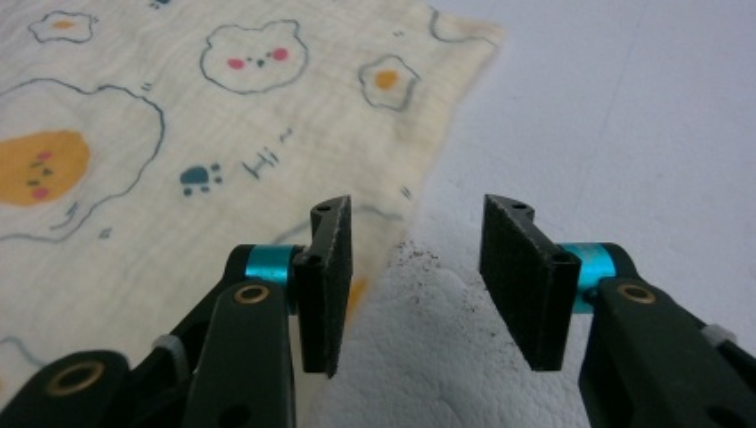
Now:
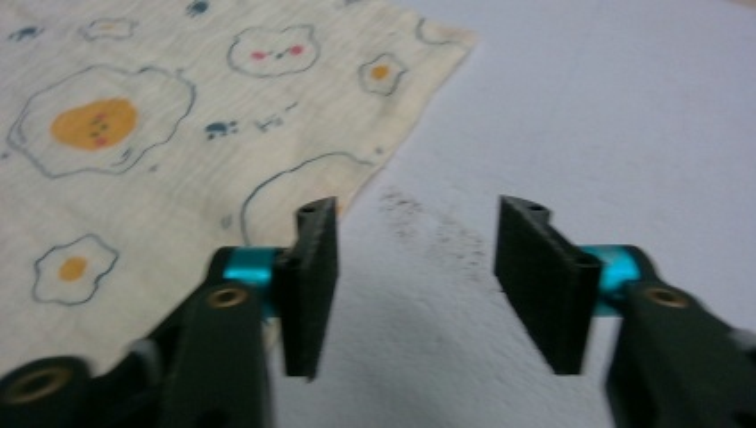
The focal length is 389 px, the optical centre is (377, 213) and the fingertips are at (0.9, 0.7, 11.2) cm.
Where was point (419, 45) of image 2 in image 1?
[433, 44]
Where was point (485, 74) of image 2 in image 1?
[517, 79]
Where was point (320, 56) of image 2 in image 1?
[309, 60]
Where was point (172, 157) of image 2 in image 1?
[132, 217]
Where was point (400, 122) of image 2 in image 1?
[422, 148]
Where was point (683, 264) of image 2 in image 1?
out of view
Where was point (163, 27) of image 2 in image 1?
[124, 23]
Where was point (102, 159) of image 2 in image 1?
[40, 219]
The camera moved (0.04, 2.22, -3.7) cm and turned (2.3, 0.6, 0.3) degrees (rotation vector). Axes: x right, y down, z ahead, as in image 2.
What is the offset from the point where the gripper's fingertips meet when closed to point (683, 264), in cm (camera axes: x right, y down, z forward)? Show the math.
In image 1: out of view, so can't triangulate
Estimated depth ≈ 15.0 cm
Right of the camera = (x - centre x) * depth / focal length = (683 - 377) * 15.0 / 389 = 11.8 cm
Down from the camera = (y - centre y) * depth / focal length = (264 - 213) * 15.0 / 389 = 2.0 cm
Offset = (right, down, depth) - fingertips = (11.8, 2.0, 15.0) - (0.9, 0.7, 11.2) = (10.9, 1.3, 3.8) cm
Is that point where the fingertips would close? no
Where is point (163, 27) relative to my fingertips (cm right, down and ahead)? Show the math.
In image 1: (124, 23)
Lens distortion: small
Without the rotation = (124, 23) rotated by (-2.3, -0.6, -0.3) degrees = (122, 42)
Parallax in x = 122 - 163 = -41 px
Pixels from centre = 122 - 377 = -255 px
Depth = (focal length * move right - pixels from centre * move ahead) / parallax = (389 * 0.04 - (-255) * (-3.7)) / (-41) = (15.56 - 943.5) / (-41) = -927.94 / (-41) = 22.6 cm
Right of the camera ≈ -12.6 cm
Down from the camera ≈ -10.9 cm
Offset = (right, down, depth) - fingertips = (-12.6, -10.9, 22.6) - (0.9, 0.7, 11.2) = (-13.5, -11.6, 11.4) cm
Is that point where the fingertips would close? no
